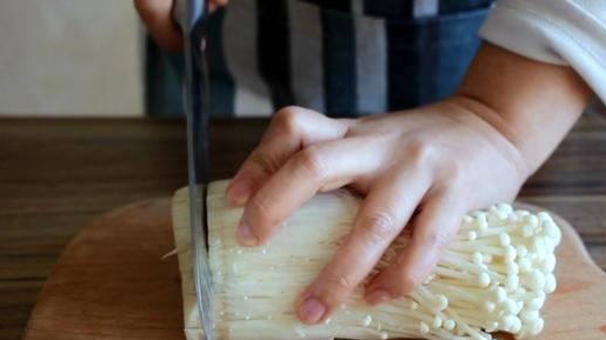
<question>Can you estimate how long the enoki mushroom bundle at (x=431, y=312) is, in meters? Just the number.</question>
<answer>0.150</answer>
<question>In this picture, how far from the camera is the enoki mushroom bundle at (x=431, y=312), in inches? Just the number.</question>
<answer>22.7</answer>
